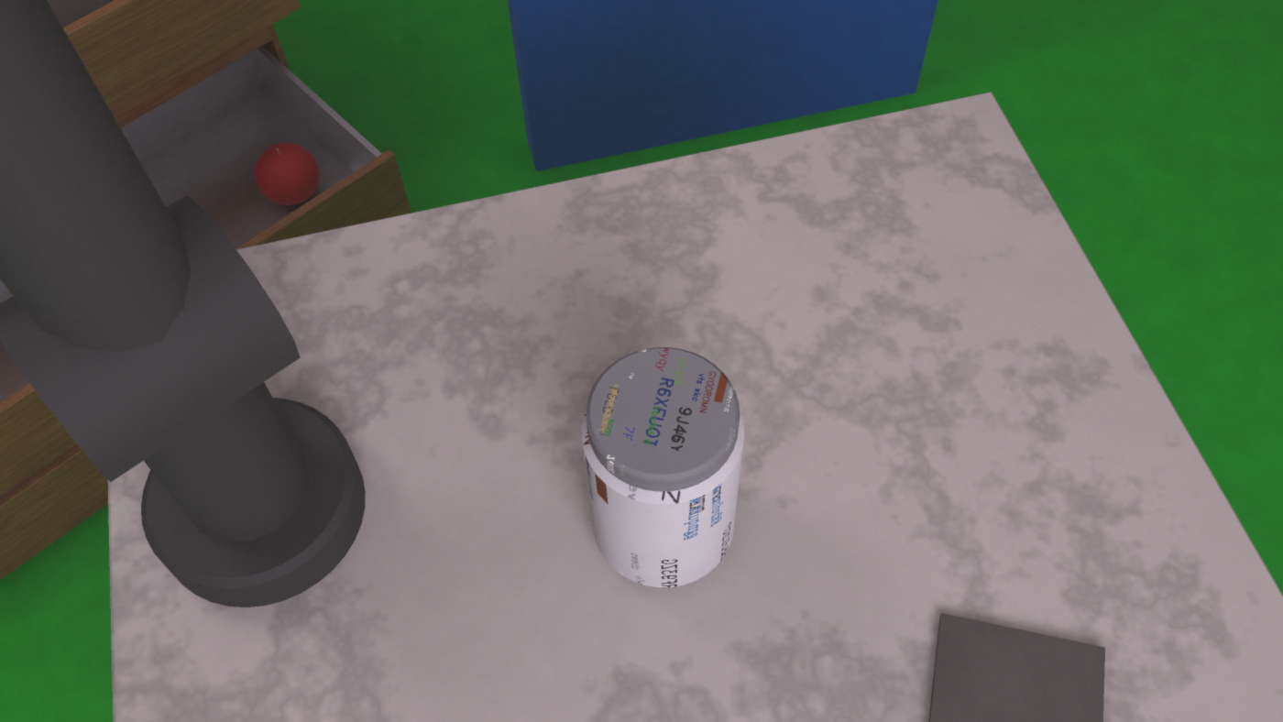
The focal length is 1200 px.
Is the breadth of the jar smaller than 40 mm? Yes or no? No
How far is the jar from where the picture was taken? 532 mm or so.
